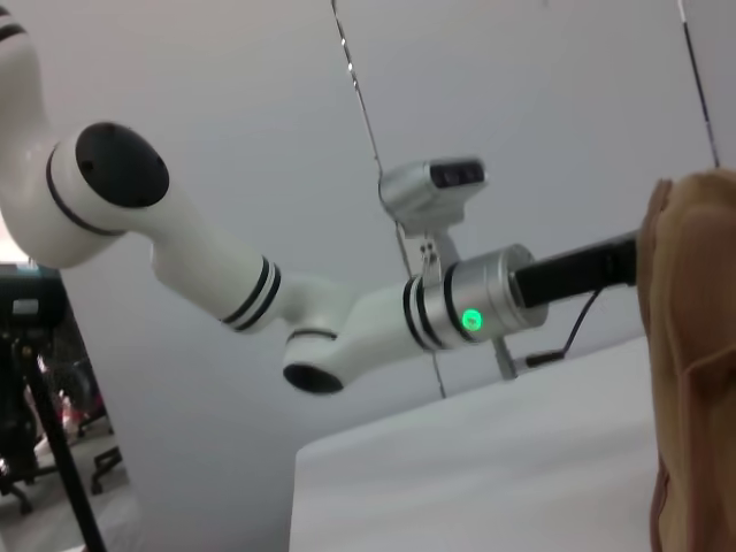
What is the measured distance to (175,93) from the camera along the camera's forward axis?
799 mm

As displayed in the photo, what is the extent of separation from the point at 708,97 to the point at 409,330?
1.842 feet

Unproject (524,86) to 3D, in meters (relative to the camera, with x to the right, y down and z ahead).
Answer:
(0.178, -0.229, 0.838)

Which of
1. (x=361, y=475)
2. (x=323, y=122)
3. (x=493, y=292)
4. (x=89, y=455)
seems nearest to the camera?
(x=493, y=292)

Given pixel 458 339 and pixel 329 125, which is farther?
pixel 329 125

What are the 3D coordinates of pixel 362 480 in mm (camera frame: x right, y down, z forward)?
(-13, 198, 682)

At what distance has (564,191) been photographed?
2.806ft

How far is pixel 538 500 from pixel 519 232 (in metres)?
0.39

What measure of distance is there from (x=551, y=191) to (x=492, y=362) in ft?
0.73

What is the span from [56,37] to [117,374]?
15.23 inches

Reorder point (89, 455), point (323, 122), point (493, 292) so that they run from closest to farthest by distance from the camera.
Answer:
point (493, 292) < point (323, 122) < point (89, 455)

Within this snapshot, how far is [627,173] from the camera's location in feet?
2.82

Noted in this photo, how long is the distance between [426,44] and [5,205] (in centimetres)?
52.3

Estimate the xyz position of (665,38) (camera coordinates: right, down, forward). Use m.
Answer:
(0.349, -0.289, 0.849)

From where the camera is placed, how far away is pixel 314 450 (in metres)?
0.81

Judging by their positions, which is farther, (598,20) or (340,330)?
(598,20)

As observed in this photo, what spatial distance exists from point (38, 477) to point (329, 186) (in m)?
3.31

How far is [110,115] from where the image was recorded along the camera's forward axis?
0.80 meters

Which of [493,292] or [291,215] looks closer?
[493,292]

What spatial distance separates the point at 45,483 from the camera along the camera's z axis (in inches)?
136.94

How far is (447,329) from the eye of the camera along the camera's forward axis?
50.5cm

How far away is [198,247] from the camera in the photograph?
49.3cm

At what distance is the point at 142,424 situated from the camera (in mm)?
835
